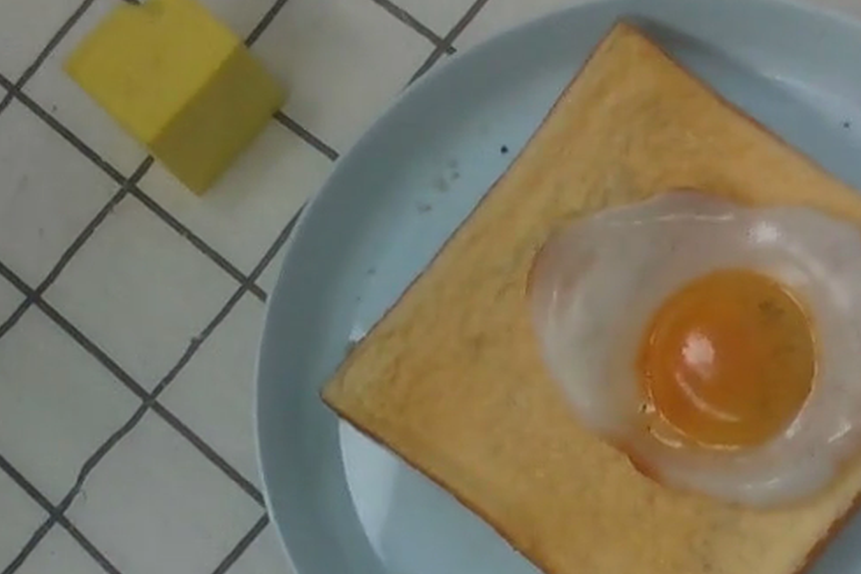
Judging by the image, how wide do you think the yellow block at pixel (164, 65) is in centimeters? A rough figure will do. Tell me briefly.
Around 5 centimeters, I'd say.
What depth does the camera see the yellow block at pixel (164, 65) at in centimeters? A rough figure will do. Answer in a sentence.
The camera is 40 centimeters from the yellow block at pixel (164, 65).
